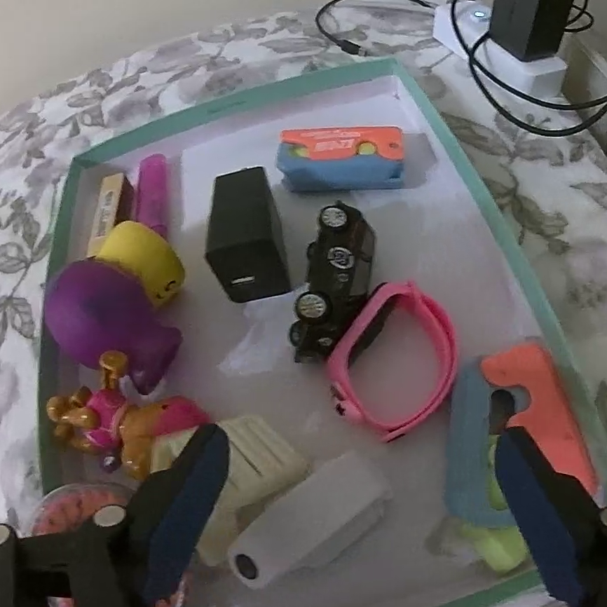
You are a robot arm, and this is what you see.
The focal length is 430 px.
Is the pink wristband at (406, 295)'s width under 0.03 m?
no
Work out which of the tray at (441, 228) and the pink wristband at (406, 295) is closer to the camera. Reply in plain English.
In the depth comparison of the tray at (441, 228) and the pink wristband at (406, 295), the closer one is the pink wristband.
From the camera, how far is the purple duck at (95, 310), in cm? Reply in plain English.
Seen from the camera, the purple duck at (95, 310) lies at a depth of 15.0 cm.
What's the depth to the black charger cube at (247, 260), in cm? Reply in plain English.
The black charger cube at (247, 260) appears at a camera distance of 17.7 cm.
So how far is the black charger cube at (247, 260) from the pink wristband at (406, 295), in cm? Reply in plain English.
The black charger cube at (247, 260) and the pink wristband at (406, 295) sit about 6.9 cm from each other.
